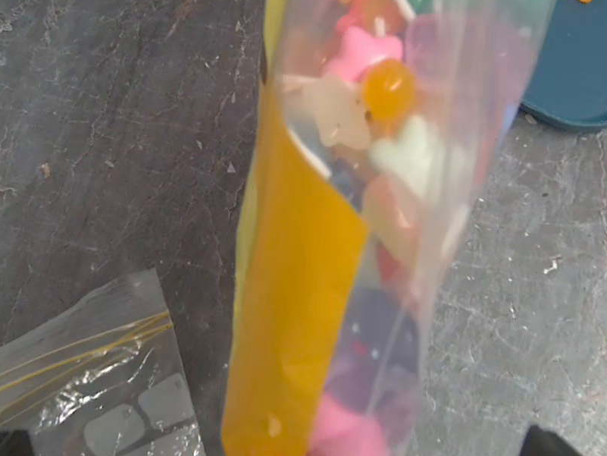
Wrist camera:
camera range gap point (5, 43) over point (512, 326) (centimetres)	6.5
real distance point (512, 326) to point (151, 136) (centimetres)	21.1
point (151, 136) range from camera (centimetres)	28.9
